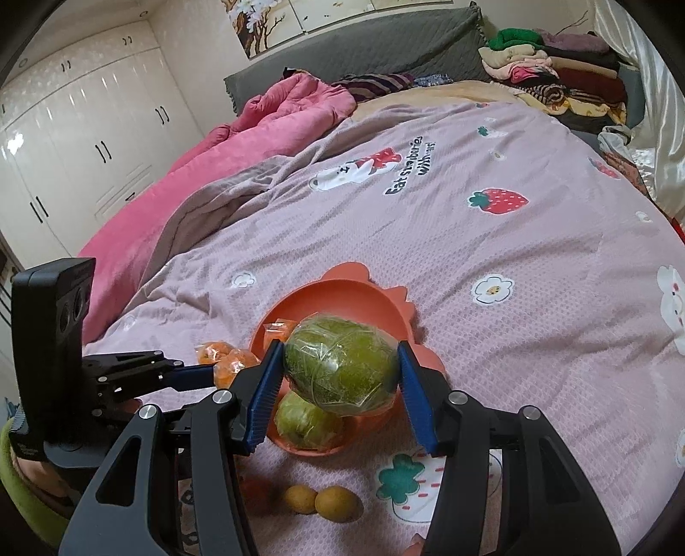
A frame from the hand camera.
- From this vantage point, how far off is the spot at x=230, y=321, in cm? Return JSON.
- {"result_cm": 26.0}
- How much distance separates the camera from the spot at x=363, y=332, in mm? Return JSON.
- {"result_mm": 110}
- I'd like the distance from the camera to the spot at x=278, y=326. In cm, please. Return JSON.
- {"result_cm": 20.5}
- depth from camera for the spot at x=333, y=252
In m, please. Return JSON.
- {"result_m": 0.290}
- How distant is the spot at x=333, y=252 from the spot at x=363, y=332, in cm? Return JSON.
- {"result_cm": 18.9}
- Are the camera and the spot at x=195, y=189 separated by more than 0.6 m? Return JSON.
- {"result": false}
